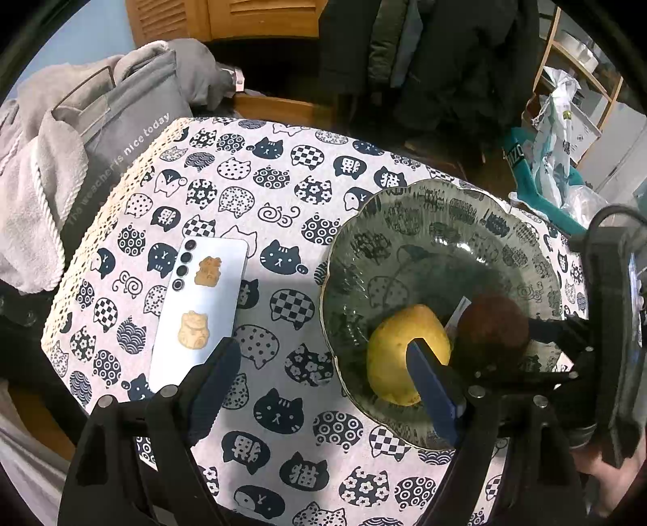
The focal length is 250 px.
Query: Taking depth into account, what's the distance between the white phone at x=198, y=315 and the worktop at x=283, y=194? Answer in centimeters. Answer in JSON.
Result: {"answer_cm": 15.4}
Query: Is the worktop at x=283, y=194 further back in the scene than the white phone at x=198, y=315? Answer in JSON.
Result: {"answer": true}
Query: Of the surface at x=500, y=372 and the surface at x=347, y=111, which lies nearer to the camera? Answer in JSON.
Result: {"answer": "surface at x=500, y=372"}
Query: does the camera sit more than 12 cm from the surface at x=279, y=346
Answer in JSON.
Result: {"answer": true}
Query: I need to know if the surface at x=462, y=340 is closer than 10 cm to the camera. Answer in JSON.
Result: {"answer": false}
